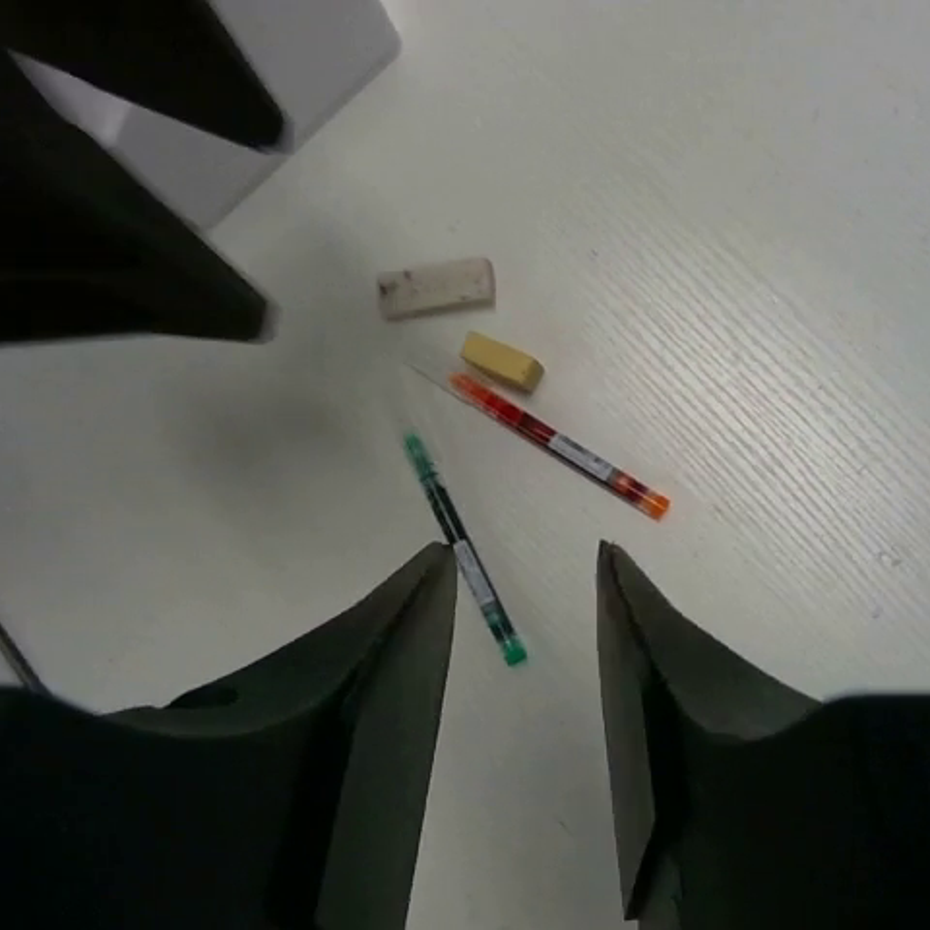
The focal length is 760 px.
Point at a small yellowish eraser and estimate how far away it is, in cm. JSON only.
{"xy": [491, 357], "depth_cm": 33.1}
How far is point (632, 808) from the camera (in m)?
0.075
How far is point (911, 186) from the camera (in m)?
0.329
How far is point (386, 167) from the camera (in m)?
0.375
